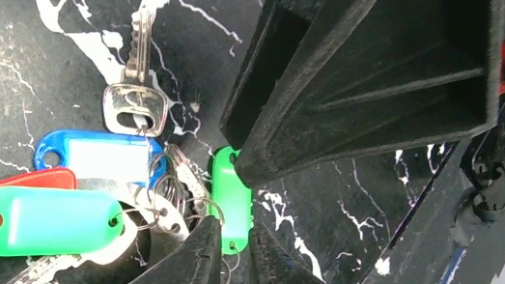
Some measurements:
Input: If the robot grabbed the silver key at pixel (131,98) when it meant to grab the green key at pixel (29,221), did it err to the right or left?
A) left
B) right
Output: B) right
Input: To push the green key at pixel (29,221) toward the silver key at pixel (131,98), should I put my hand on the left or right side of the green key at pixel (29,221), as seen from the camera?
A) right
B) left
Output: B) left
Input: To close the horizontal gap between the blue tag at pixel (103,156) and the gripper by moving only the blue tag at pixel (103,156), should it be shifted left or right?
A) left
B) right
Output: B) right
